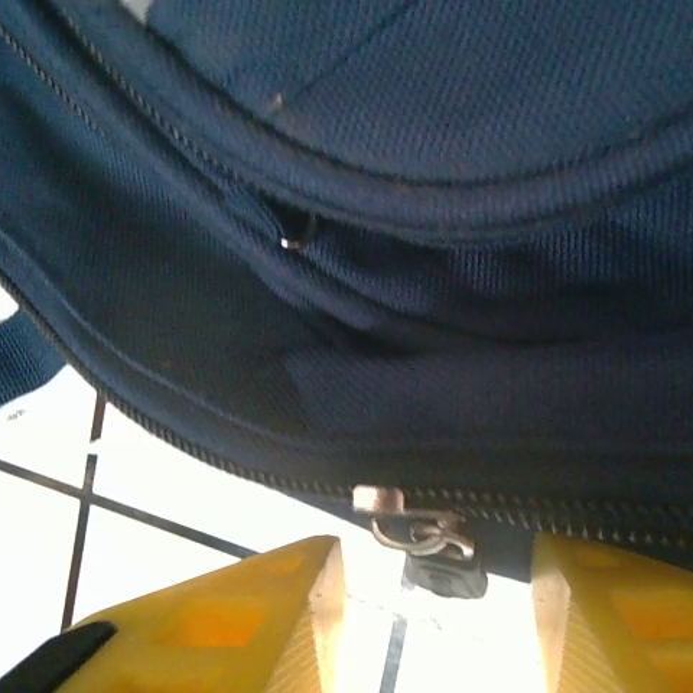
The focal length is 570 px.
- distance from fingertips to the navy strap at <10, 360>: 6in
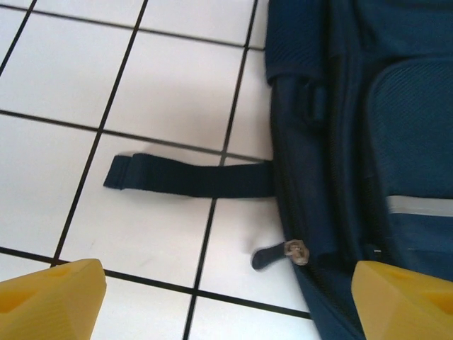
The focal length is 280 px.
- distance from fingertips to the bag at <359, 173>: 4in
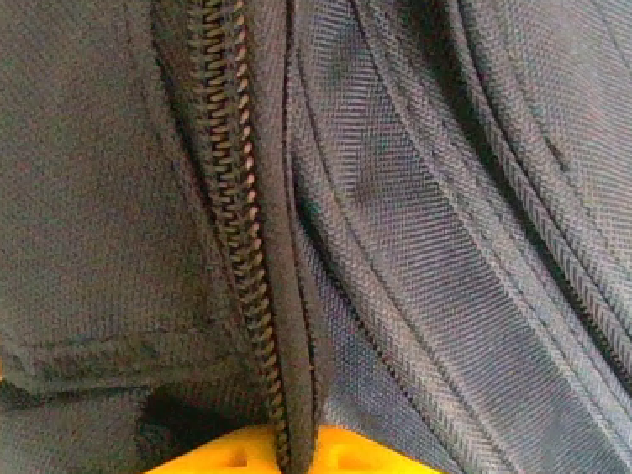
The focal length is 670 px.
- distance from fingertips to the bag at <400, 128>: 2in
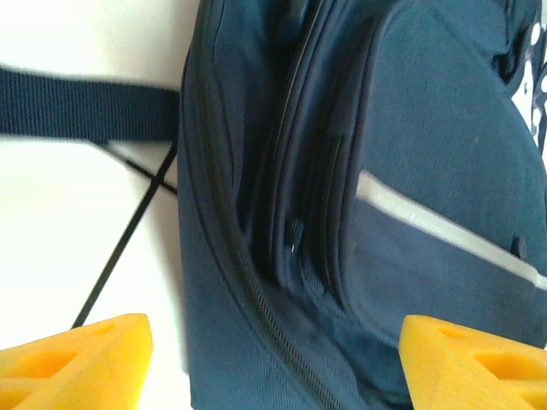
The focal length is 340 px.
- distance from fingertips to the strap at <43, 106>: 4in
